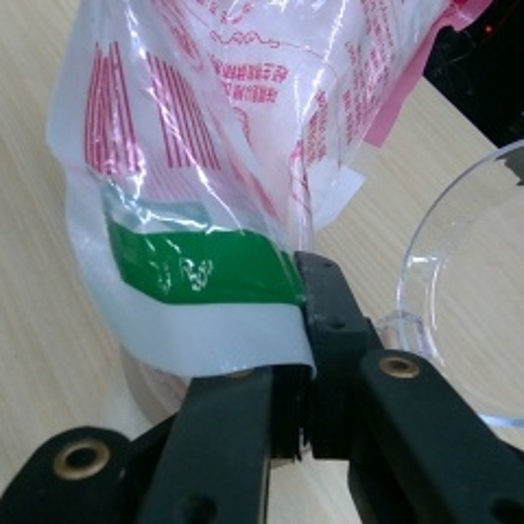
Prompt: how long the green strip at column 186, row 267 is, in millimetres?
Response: 34 millimetres

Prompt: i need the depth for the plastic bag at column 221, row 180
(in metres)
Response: 0.091 metres

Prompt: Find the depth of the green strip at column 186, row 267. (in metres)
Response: 0.084 metres

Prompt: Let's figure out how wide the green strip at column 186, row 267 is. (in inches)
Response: 0.5 inches

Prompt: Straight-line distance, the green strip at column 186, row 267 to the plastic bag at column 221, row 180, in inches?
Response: 0.7 inches

